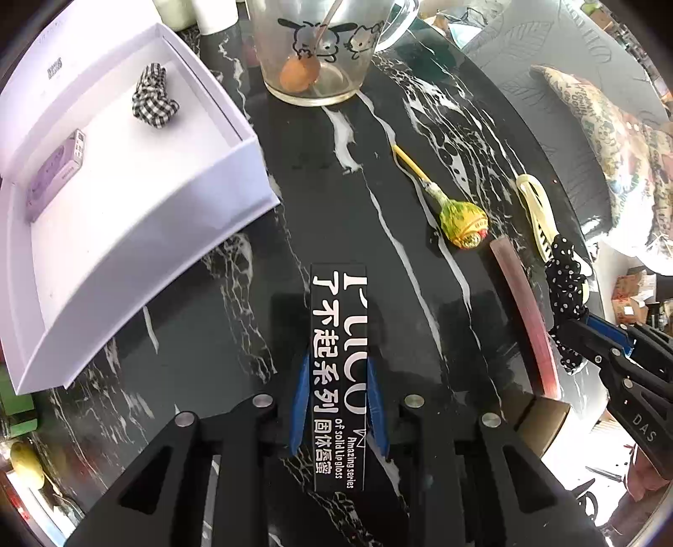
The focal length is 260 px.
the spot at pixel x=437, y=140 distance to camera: 154 millimeters
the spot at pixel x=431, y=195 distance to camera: 139 millimeters
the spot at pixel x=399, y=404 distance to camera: 78 millimeters
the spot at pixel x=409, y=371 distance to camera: 133 millimeters
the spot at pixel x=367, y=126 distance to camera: 149 millimeters
